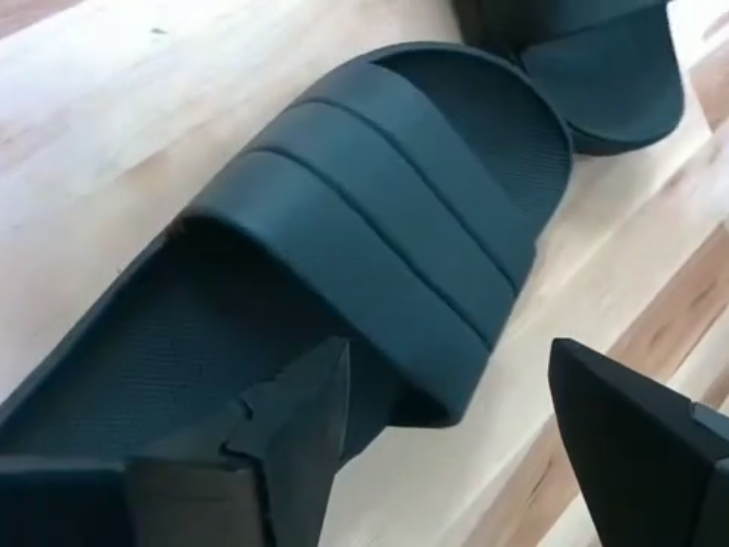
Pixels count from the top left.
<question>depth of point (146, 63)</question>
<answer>It's 6.5 inches away.</answer>
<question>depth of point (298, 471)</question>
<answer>It's 2.7 inches away.</answer>
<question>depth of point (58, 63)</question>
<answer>It's 6.2 inches away.</answer>
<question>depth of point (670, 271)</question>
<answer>It's 9.9 inches away.</answer>
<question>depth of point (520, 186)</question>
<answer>It's 7.0 inches away.</answer>
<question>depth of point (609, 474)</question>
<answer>It's 3.0 inches away.</answer>
